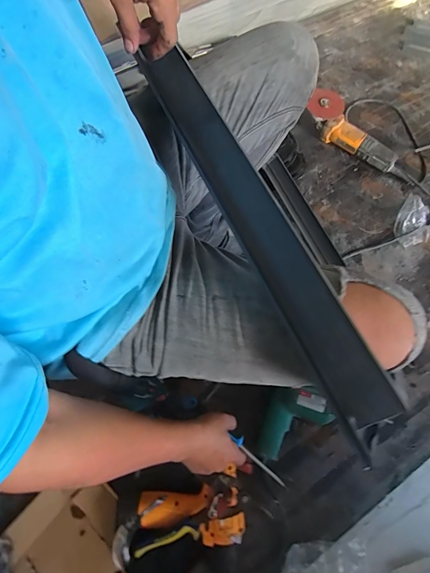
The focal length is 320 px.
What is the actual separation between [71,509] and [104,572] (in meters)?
0.11

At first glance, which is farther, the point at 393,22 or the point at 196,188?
the point at 393,22

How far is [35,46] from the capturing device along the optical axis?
0.624 ft

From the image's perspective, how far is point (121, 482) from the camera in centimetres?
61.4

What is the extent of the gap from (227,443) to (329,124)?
32.01 inches

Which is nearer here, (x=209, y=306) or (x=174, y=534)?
(x=209, y=306)

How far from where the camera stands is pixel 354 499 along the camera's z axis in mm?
610

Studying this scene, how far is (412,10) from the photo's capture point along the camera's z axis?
1.14 metres

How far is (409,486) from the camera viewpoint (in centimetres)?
62.0

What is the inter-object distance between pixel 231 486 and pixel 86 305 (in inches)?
16.36

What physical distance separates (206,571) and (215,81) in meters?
0.75

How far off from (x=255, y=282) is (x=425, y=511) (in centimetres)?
61.0

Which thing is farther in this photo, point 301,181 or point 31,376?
point 301,181

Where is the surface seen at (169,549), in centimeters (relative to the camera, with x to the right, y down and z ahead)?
(-7.2, 42.8, 55.4)

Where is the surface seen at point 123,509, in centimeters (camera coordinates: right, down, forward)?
(-15.4, 37.7, 57.7)

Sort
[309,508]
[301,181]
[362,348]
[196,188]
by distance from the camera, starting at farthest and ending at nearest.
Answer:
[301,181]
[309,508]
[196,188]
[362,348]

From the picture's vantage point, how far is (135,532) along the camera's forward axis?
54.8cm

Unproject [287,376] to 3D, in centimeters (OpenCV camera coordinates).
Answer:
(7.7, 9.4, 34.2)

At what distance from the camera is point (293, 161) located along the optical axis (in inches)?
34.41

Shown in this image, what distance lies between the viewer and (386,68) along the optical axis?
100.1cm

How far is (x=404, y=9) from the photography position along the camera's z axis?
1115mm

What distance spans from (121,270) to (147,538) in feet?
1.54

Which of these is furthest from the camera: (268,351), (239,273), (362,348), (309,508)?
(309,508)
